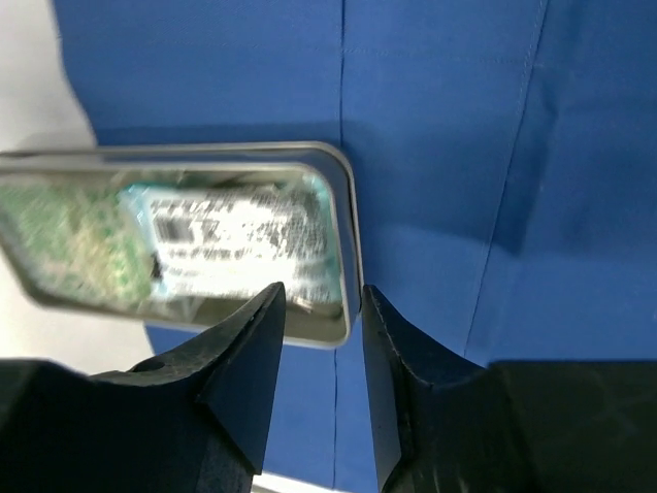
Measure the straight-line distance from point <361, 65> to point <323, 288>. In millimetres, please. -> 90
Find the distance between point <539, 55> and the camera. In millimetres, please. -> 132
Of point <361, 65> and point <156, 110>, which sits deeper in the scene? -> point <156, 110>
how about point <282, 87>, is it farther than 300 mm from the camera
Reply YES or NO. -> NO
Quick one: depth of point <477, 140> in millimetres? -> 151
